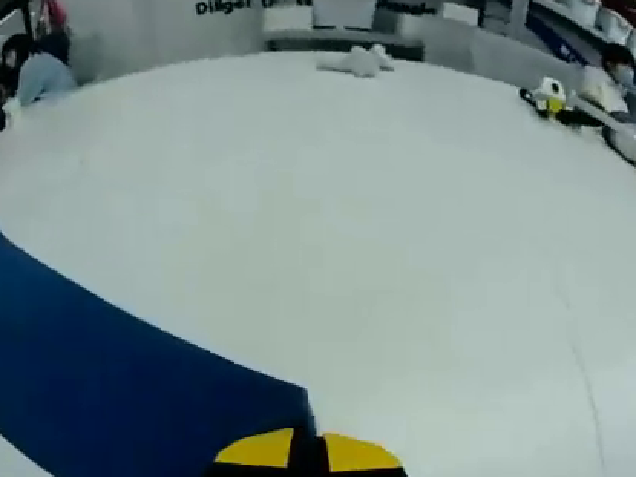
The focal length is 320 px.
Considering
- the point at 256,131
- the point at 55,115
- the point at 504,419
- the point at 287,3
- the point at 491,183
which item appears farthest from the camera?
the point at 287,3

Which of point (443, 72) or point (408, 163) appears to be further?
point (443, 72)

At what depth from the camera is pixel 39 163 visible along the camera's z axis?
1.200 feet

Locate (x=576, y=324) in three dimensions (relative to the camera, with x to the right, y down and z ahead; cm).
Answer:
(19.6, 5.5, 18.1)

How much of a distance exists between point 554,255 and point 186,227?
31.1 cm

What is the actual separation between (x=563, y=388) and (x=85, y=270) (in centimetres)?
34.7

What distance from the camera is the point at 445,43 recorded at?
4.866 feet

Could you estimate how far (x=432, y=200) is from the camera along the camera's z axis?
0.902 ft

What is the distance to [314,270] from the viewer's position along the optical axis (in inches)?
8.19

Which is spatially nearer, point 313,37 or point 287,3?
point 313,37

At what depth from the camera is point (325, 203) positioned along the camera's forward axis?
262 mm

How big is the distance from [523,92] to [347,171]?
687 mm

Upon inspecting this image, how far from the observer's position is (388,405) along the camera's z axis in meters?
0.144

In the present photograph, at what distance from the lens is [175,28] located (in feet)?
6.390

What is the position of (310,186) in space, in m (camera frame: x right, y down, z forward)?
(-0.006, -0.045, 0.281)

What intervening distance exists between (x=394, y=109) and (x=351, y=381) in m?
0.406

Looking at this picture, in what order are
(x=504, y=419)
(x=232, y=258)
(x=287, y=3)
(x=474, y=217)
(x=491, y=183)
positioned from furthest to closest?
(x=287, y=3) > (x=491, y=183) > (x=474, y=217) > (x=232, y=258) > (x=504, y=419)

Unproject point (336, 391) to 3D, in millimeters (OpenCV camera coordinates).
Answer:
(10, 76, 149)

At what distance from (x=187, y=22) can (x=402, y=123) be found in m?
2.422

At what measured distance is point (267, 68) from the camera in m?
0.645

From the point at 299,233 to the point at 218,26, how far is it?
2513 mm

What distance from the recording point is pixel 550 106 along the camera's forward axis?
502 mm

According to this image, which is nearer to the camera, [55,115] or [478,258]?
[478,258]
